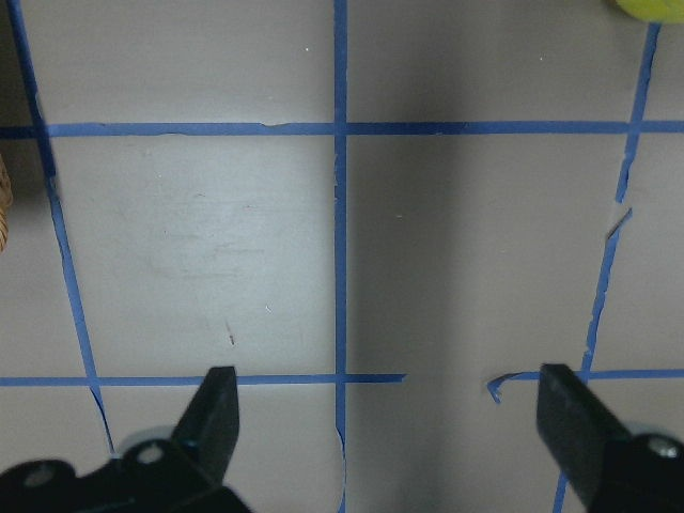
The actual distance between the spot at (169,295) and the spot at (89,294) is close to 7.1 centimeters.
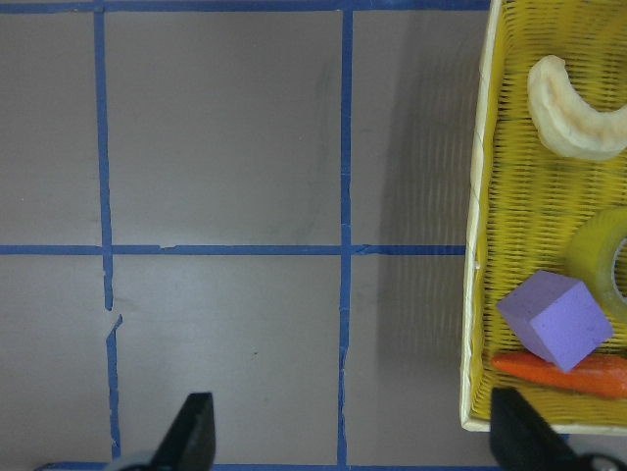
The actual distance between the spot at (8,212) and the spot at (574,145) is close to 54.6 centimeters.
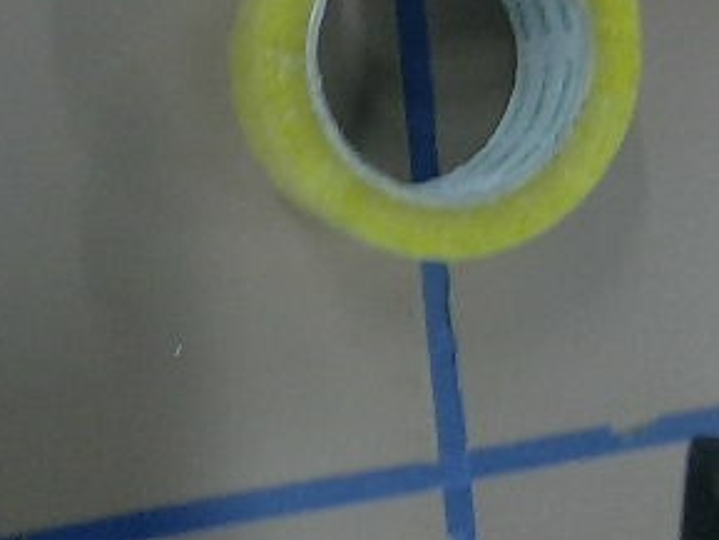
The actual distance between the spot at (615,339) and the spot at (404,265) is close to 7.6 centimeters.
